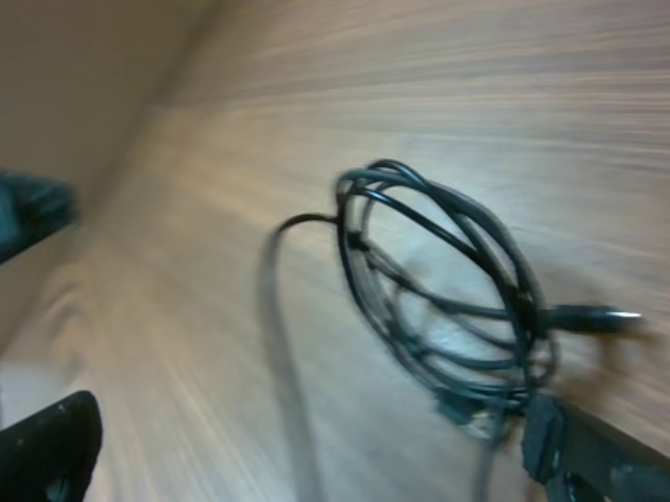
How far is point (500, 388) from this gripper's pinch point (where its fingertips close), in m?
0.13

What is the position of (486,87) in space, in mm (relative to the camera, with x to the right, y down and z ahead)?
(93, -101, 281)

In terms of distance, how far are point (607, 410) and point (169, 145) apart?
1.923 feet

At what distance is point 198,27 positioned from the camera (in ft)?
2.52

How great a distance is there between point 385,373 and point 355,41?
30.2cm

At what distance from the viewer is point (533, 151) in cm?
24.0

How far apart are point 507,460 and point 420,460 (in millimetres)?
40

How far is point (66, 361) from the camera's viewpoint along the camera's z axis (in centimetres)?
53.7

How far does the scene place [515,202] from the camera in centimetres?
23.4

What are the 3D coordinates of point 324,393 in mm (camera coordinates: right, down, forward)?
(-6, 83, 262)

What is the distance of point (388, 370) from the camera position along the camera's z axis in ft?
0.79

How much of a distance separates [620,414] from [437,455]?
0.250 ft

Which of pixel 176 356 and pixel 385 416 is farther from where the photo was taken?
pixel 176 356

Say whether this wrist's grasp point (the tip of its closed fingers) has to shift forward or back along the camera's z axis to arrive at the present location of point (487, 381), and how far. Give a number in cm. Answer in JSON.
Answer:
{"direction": "forward", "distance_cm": 11.1}

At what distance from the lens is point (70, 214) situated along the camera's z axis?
6.90 inches

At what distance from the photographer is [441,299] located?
9.36 inches

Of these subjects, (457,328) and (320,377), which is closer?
(457,328)

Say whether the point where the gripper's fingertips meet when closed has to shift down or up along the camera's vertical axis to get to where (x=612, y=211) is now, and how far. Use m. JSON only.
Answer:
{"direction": "up", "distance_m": 0.052}

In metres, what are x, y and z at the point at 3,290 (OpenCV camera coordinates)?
(-0.541, 0.065, 0.713)

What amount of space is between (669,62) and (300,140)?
260 millimetres

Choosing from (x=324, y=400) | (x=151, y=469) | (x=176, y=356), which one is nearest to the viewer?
(x=324, y=400)

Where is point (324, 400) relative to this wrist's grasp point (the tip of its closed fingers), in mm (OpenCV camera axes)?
(-3, 51, 165)

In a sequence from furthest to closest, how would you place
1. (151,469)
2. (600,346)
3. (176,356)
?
(176,356) > (151,469) > (600,346)

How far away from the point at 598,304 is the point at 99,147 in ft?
2.49

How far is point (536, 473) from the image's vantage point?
3.71 inches

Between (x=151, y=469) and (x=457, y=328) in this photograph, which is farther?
(x=151, y=469)

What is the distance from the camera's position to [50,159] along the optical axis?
2.285 ft
